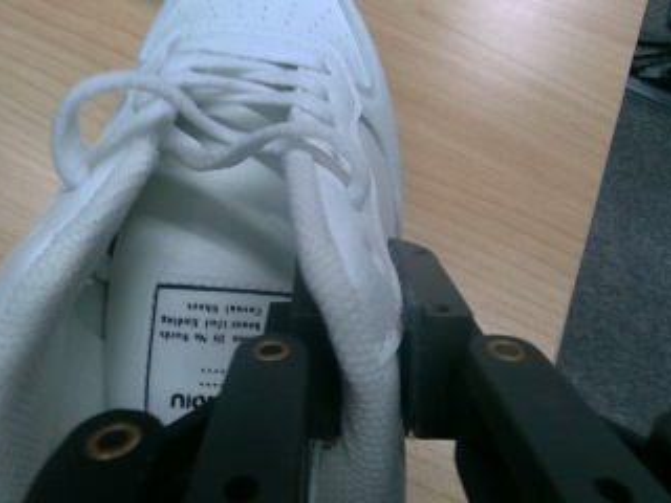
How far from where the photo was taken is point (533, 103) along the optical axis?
0.773ft

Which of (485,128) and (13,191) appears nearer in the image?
(13,191)

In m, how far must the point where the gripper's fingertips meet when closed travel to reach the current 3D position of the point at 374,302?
0.031

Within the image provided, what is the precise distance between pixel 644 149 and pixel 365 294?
123.6cm

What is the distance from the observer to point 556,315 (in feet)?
0.630

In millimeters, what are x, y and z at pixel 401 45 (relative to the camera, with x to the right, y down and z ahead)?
(35, -109, 242)

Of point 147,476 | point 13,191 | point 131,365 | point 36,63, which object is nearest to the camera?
point 147,476

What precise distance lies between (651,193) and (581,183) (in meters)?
0.992

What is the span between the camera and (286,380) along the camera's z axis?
6.5 cm

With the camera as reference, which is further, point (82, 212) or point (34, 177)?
point (34, 177)

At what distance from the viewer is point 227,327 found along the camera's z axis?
102 millimetres

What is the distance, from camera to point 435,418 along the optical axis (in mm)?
77

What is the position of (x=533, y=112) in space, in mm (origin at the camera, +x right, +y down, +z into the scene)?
(100, -71, 234)

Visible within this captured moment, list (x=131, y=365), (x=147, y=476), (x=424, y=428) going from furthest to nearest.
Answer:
(x=131, y=365) → (x=424, y=428) → (x=147, y=476)

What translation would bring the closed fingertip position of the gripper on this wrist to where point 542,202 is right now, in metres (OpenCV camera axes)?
(0.090, -0.029, 0.100)

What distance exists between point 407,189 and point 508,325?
0.072m

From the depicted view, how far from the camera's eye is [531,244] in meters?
0.204

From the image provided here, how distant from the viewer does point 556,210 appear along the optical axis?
0.696 feet

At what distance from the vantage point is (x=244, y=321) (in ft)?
0.338

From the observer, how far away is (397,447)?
0.263ft

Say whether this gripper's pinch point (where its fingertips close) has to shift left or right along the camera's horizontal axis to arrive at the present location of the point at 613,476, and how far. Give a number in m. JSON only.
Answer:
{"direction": "right", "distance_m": 0.024}

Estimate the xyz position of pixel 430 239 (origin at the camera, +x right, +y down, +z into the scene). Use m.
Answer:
(0.041, -0.005, 0.199)

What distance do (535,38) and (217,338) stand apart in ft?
0.812

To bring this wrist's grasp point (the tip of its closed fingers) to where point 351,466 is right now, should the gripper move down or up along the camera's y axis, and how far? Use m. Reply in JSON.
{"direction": "down", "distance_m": 0.031}

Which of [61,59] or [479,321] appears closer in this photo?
[479,321]

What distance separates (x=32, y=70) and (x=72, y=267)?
0.187 m

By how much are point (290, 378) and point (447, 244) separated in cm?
14.6
